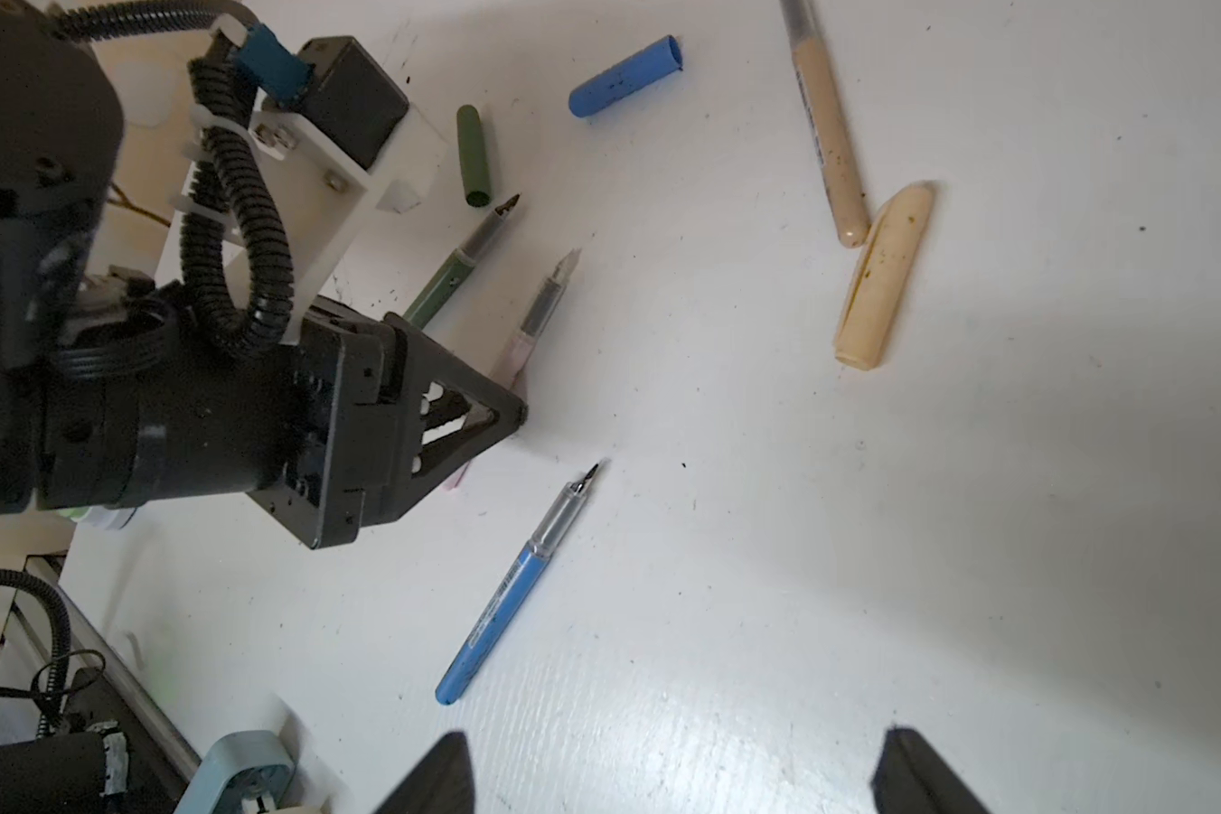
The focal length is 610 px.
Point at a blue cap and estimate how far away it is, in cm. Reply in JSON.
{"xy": [652, 64], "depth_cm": 27.0}
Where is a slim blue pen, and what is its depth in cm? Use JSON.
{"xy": [539, 550], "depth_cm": 25.3}
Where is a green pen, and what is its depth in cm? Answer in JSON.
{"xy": [454, 271], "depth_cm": 31.7}
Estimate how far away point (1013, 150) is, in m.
0.194
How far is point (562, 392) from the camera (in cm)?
27.4
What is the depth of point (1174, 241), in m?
0.168
